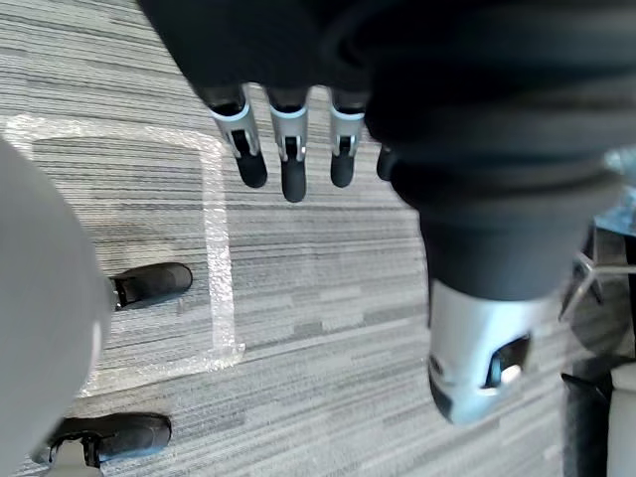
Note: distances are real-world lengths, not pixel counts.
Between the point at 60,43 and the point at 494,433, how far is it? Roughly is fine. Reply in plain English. 134cm or so.
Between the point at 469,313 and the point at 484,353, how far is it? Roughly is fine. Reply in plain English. 1cm or so.
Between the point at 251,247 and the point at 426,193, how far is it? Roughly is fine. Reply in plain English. 57cm or so.
